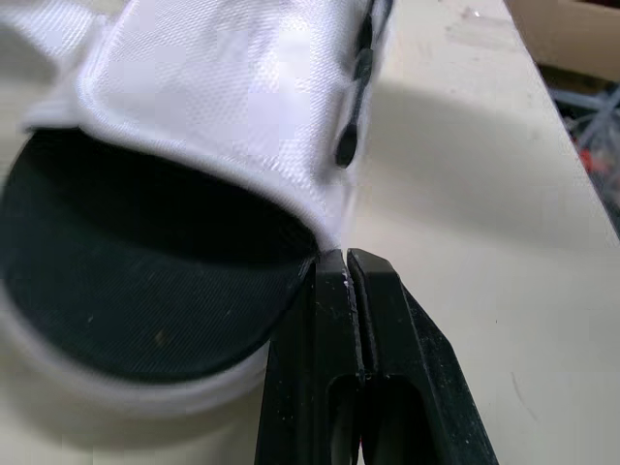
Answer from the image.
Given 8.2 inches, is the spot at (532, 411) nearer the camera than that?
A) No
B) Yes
B
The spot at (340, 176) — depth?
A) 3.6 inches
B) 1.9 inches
A
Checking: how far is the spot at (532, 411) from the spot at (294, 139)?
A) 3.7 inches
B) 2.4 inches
A
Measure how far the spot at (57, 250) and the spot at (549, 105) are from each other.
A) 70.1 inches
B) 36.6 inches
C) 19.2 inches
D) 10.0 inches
D
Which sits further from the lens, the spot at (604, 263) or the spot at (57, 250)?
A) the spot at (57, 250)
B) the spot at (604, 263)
B
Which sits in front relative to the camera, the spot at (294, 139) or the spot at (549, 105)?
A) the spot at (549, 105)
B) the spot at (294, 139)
B
